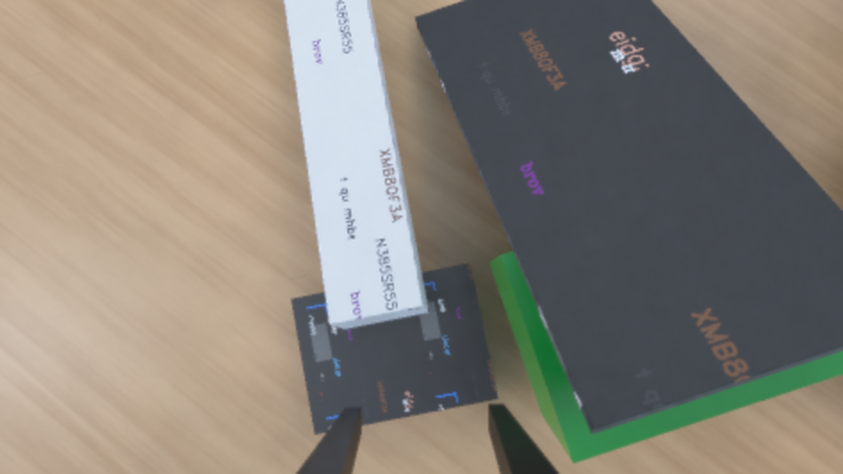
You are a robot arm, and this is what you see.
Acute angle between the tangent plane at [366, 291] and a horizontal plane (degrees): 9
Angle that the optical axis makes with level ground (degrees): 84
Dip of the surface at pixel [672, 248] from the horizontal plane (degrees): 28
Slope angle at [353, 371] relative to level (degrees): 0
